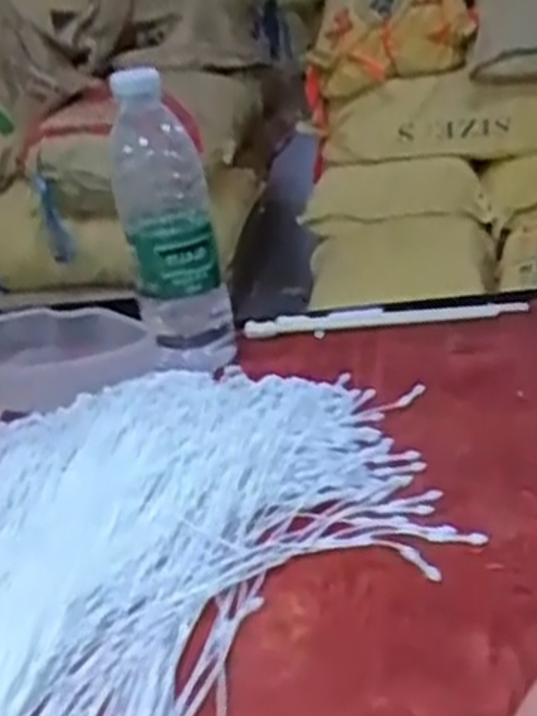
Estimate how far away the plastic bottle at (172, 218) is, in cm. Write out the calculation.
Endpoints: (139, 66), (200, 370)
Real size ≈ 22.3 cm
Size in the image = √((200 - 139)² + (370 - 66)²) = 310 px
Focal length ≈ 1010 px
Distance from the camera = focal length · real size / size in the image = 1010 · 22.3 / 310 = 72.7 cm
